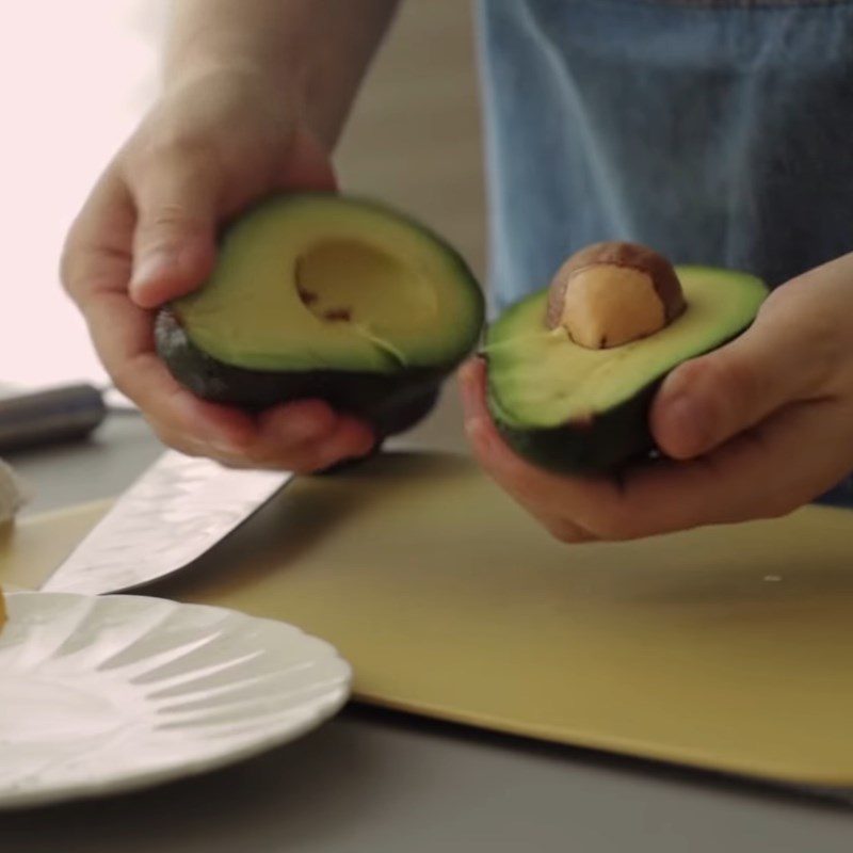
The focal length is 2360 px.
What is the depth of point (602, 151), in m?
0.969
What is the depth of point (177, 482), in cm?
86.3
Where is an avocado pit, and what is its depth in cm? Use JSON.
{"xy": [614, 295], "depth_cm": 71.1}
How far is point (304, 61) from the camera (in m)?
0.917
